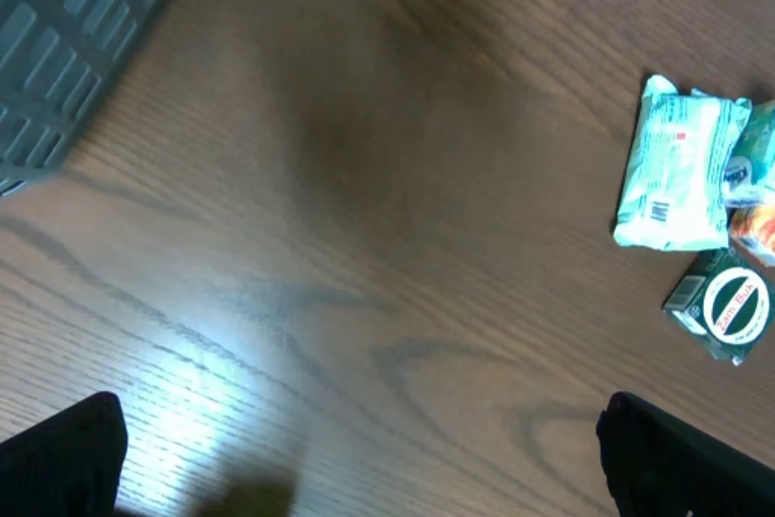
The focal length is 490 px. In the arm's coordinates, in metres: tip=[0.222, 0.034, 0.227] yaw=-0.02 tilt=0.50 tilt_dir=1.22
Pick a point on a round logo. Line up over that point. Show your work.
Round logo: pixel (737, 294)
Going straight down, the gripper lands at: (294, 301)
Gap right in the image ≈ 0.319 m
Gap up in the image ≈ 0.006 m
Image right, in the arm's axes = (cos(yaw), sin(yaw)) = (cos(-0.02), sin(-0.02)) = (1.000, -0.020)
Image up, in the arm's axes = (-sin(yaw), cos(yaw)) = (0.020, 1.000)
Move = gap right · image right + gap up · image up = 0.319 · (1.000, -0.020) + 0.006 · (0.020, 1.000) = (0.319, 0.000) m
Goal = tip + move = (0.222, 0.034) + (0.319, 0.000) = (0.541, 0.034) m
Distance to move = √(0.319² + 0.000²) = 0.319 m
Lined up to begin with (within 0.02 m)? 0.319 ≥ 0.02, so no
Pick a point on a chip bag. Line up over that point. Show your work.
Chip bag: pixel (674, 219)
Going straight down, the gripper lands at: (294, 301)
Gap right in the image ≈ 0.262 m
Gap up in the image ≈ 0.060 m
Image right, in the arm's axes = (cos(yaw), sin(yaw)) = (cos(-0.02), sin(-0.02)) = (1.000, -0.020)
Image up, in the arm's axes = (-sin(yaw), cos(yaw)) = (0.020, 1.000)
Move = gap right · image right + gap up · image up = 0.262 · (1.000, -0.020) + 0.060 · (0.020, 1.000) = (0.263, 0.055) m
Goal = tip + move = (0.222, 0.034) + (0.263, 0.055) = (0.485, 0.089) m
Distance to move = √(0.263² + 0.055²) = 0.269 m
Lined up to begin with (within 0.02 m)? 0.269 ≥ 0.02, so no
